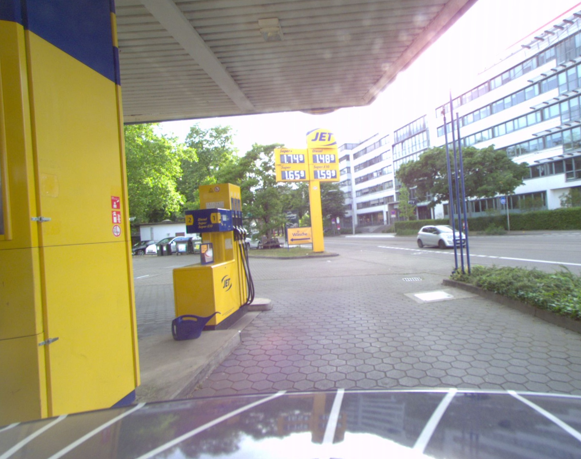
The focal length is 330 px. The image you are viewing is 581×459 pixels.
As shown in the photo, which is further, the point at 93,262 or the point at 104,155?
the point at 104,155

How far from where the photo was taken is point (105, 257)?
285 cm

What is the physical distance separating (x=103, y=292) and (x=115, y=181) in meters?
0.90

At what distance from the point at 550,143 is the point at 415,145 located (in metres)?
24.4

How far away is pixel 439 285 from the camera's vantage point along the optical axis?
8.68 meters

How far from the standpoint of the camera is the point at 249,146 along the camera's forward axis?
27.6m

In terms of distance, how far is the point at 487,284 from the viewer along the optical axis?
6.51 meters

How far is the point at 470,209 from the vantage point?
4454cm

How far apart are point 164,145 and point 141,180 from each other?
4.40 meters

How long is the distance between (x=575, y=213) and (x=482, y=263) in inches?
741

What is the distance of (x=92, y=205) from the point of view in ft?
8.96

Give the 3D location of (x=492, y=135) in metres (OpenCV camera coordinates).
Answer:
(26.72, -12.34, 39.88)

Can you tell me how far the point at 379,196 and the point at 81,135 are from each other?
71275 millimetres

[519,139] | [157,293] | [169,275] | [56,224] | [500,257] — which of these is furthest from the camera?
[519,139]

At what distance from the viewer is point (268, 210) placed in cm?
2515

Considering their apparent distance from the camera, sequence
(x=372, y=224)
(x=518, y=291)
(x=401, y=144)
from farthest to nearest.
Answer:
(x=372, y=224) > (x=401, y=144) > (x=518, y=291)

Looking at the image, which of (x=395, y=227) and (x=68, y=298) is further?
(x=395, y=227)

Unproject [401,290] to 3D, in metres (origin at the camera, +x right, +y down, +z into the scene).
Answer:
(2.96, 1.62, 8.41)

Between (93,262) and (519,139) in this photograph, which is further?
(519,139)

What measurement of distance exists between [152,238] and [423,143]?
4265 centimetres

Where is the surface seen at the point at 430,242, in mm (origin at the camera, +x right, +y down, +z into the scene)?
(8842, 845, 19633)

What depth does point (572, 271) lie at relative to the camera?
368 inches

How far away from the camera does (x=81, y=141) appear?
2671 millimetres
